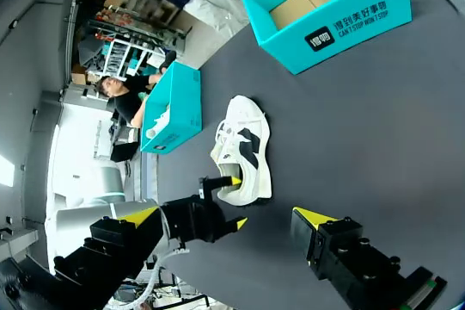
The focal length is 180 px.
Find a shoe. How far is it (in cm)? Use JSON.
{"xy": [237, 152], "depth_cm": 39.7}
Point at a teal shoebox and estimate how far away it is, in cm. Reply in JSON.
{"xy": [176, 94], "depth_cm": 64.7}
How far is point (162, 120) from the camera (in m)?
0.75
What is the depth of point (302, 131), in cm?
37.7
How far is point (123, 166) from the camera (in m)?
1.85
